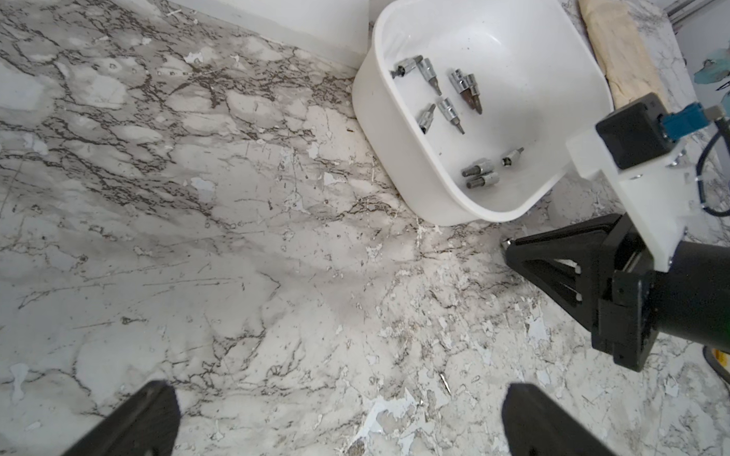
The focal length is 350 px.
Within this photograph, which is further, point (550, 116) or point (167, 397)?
point (550, 116)

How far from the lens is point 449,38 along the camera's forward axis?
355 millimetres

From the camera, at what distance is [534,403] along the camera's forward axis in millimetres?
89

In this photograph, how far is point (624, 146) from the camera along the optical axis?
0.205m

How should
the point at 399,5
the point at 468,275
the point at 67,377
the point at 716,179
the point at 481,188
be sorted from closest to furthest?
the point at 67,377 < the point at 399,5 < the point at 468,275 < the point at 481,188 < the point at 716,179

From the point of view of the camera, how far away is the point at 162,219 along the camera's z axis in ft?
0.650

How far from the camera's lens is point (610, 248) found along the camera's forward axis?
0.735 ft

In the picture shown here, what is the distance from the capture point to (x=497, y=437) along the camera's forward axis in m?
0.278

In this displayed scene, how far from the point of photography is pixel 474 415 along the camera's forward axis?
0.272 metres

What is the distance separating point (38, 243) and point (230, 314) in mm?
104

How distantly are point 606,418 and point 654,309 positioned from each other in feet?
0.547

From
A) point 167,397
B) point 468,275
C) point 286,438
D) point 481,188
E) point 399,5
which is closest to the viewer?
point 167,397

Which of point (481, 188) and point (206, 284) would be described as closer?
point (206, 284)

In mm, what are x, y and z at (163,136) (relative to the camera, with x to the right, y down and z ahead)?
(-127, -54, 207)

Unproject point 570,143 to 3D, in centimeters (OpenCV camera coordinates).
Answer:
(12.5, -4.9, 22.1)

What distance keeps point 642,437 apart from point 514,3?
39.9 cm

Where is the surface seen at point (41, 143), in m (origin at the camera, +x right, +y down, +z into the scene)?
(-0.179, -0.044, 0.176)

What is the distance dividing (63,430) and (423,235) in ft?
0.797

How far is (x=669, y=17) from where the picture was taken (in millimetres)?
667

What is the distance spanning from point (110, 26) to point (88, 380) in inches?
7.79

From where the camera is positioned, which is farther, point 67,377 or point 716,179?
point 716,179

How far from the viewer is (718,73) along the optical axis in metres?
0.626
